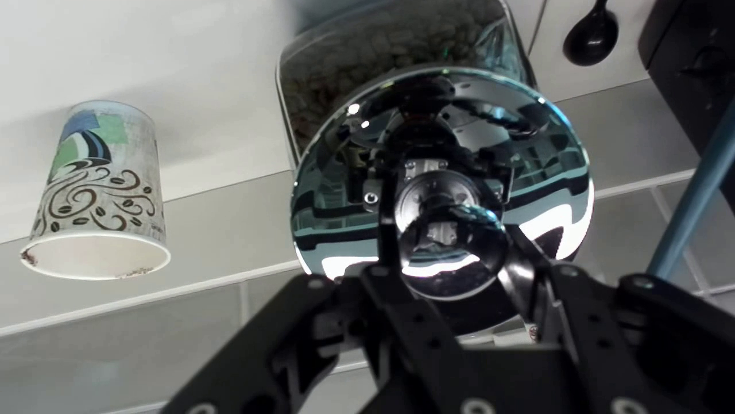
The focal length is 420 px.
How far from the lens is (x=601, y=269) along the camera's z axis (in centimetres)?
38.3

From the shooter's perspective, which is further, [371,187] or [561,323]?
[371,187]

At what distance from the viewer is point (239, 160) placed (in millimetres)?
415

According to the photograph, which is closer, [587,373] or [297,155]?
[587,373]

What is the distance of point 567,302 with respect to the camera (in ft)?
0.337

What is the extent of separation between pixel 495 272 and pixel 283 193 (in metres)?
0.313

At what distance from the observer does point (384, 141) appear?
0.179m

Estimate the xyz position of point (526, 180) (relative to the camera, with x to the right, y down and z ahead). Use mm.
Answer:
(68, -12, 185)

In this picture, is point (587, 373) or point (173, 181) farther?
point (173, 181)

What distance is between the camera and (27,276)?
1.523 ft

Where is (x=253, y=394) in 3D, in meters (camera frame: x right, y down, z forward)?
(-0.023, 0.036, 0.081)

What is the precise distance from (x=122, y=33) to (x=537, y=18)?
286 millimetres

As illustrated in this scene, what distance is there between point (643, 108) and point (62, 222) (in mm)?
483

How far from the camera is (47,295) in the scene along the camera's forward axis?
45.3cm

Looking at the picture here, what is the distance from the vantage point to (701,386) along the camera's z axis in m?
0.100

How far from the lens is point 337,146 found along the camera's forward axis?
180 millimetres

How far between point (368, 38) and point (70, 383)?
0.480 m
